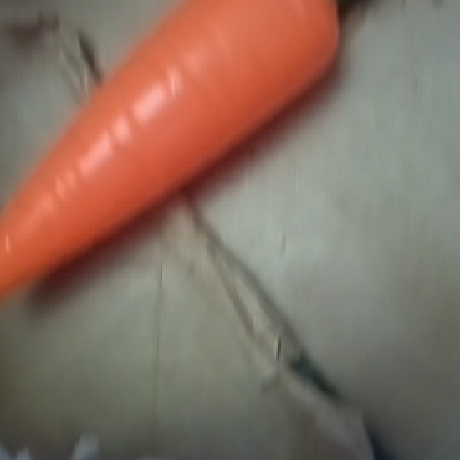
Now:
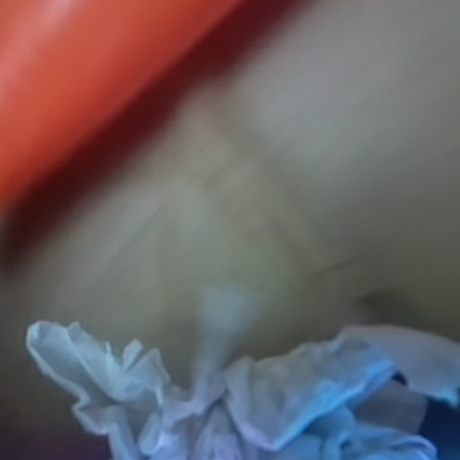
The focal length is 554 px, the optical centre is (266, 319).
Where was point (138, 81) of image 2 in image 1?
[143, 207]
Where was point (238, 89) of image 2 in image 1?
[212, 211]
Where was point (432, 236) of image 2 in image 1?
[341, 320]
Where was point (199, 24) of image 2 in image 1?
[184, 176]
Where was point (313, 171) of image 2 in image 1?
[260, 268]
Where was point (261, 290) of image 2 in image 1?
[217, 347]
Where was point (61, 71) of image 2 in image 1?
[95, 199]
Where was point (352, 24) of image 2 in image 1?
[291, 174]
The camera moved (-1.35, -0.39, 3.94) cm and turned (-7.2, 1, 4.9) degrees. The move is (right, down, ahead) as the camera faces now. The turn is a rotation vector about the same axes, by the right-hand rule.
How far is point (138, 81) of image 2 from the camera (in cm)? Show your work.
Same point in image 1: (143, 207)
Lens distortion: small
Corrected for the turn = (143, 207) rotated by (7.2, -1, -4.9) degrees = (116, 144)
Parallax in y = 144 − 81 = 63 px
Pixels from centre = 144 − 319 = -175 px
Depth = (focal length × move down − pixels from centre × move ahead) / parallax = (554 × (-0.39) − (-175) × 3.94) / 63 = (-216.06 − (-689.5)) / 63 = 473.44 / 63 = 7.5 cm
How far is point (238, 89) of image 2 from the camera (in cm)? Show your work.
Same point in image 1: (212, 211)
Lens distortion: small
Corrected for the turn = (212, 211) rotated by (7.2, -1, -4.9) degrees = (188, 142)
Parallax in y = 142 − 89 = 53 px
Pixels from centre = 142 − 319 = -177 px
Depth = (focal length × move down − pixels from centre × move ahead) / parallax = (554 × (-0.39) − (-177) × 3.94) / 53 = (-216.06 − (-697.38)) / 53 = 481.32 / 53 = 9.1 cm
